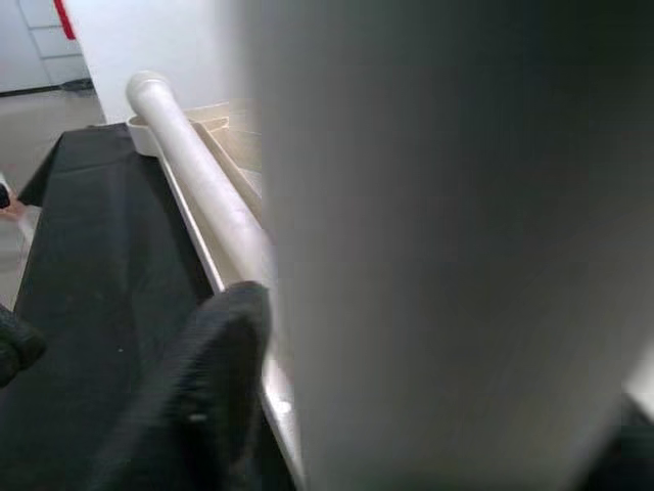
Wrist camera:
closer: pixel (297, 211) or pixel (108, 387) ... pixel (297, 211)
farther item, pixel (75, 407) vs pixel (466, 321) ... pixel (75, 407)
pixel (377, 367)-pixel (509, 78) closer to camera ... pixel (509, 78)
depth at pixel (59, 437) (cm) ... 18.9
